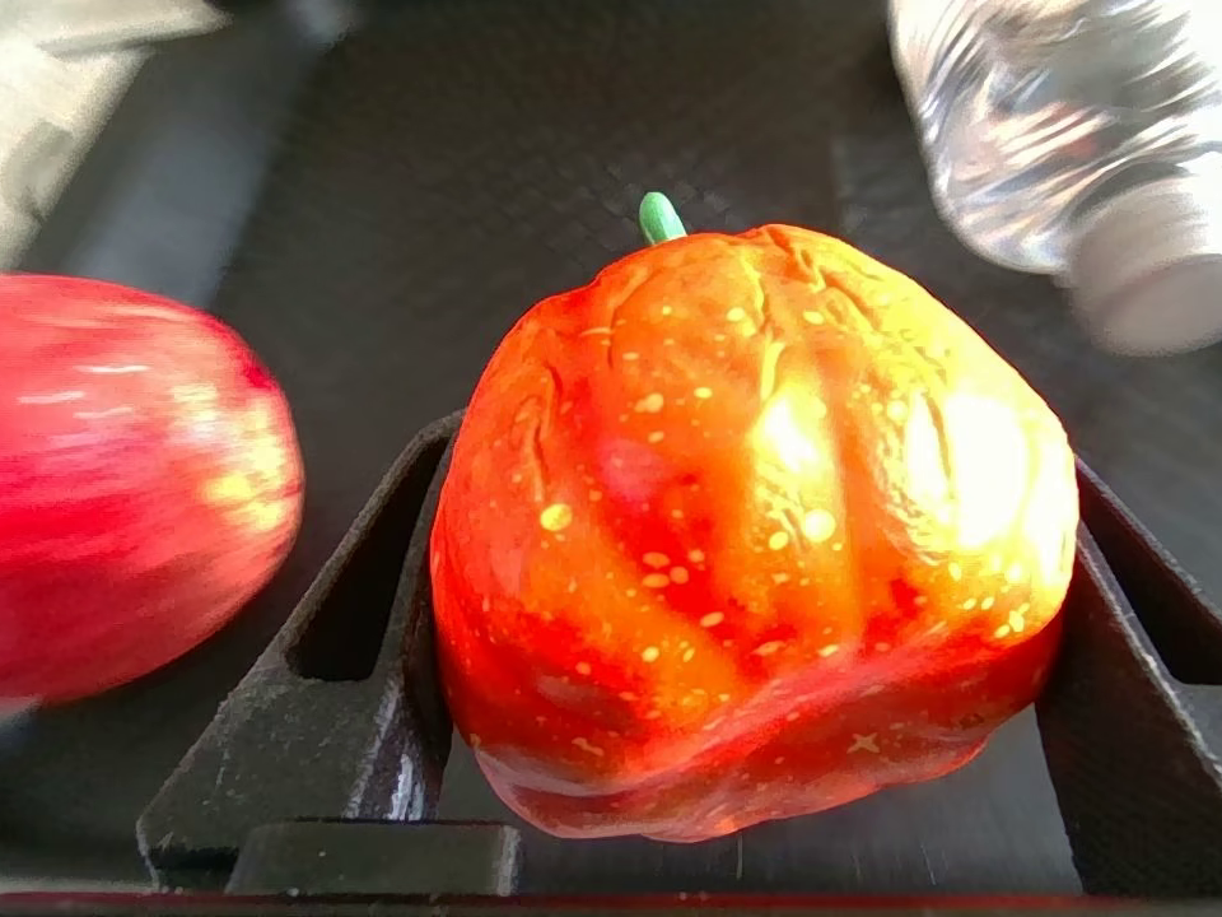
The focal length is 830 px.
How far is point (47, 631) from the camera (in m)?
0.142
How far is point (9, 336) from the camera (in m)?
0.137
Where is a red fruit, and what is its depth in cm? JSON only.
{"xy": [78, 460], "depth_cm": 13.5}
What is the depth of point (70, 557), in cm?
13.7
